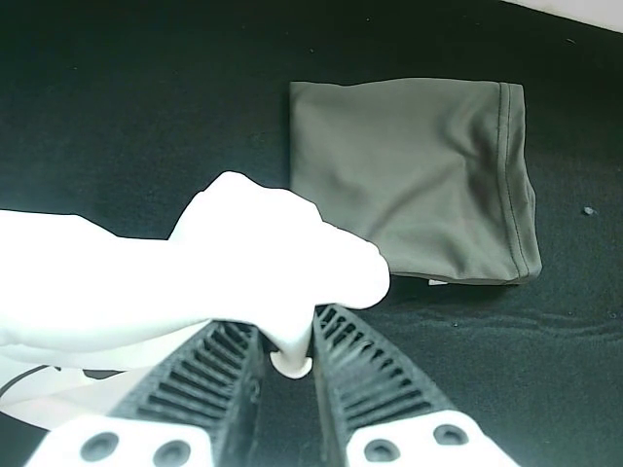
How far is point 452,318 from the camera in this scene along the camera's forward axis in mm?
309

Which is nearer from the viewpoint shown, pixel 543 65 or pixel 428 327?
pixel 428 327

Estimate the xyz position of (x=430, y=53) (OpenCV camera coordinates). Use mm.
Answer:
(106, -148, 379)

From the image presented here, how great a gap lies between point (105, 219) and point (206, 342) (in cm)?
21.6

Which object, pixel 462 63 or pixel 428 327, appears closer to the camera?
pixel 428 327

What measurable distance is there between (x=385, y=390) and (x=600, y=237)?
340 millimetres

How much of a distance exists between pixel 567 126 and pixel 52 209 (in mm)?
405

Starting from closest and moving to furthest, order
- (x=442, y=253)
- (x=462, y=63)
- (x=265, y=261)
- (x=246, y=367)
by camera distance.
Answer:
(x=246, y=367) < (x=265, y=261) < (x=442, y=253) < (x=462, y=63)

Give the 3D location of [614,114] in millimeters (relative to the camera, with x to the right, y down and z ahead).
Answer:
(276, -101, 396)

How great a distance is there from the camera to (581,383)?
0.311m

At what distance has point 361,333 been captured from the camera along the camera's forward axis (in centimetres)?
10.8

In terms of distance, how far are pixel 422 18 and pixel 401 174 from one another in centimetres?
16.9

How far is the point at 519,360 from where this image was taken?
308 mm

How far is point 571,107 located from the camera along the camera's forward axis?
389 mm

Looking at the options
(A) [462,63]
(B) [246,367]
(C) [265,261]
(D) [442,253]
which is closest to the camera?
(B) [246,367]

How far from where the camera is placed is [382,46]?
372 mm

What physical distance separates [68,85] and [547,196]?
0.370m

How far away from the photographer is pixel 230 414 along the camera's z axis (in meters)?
0.085

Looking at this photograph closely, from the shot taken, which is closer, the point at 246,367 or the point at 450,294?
the point at 246,367

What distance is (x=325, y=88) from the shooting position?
0.327 m

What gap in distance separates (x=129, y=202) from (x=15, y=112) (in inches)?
3.97

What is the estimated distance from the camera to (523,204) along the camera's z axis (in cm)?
31.1

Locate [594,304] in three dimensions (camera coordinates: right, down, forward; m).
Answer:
(0.215, 0.058, 0.332)
